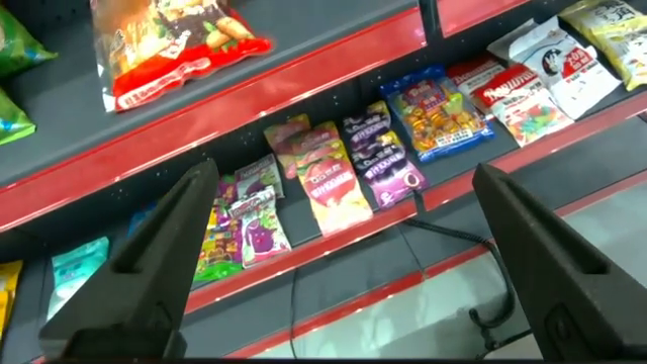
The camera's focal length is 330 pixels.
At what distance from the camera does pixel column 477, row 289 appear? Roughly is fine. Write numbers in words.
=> One hundred centimetres.
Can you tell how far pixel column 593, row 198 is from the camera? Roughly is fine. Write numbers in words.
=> Ninety-nine centimetres.
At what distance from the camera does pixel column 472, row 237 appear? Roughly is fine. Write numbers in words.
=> Ninety-nine centimetres.
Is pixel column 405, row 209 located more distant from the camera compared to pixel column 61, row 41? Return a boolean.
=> True
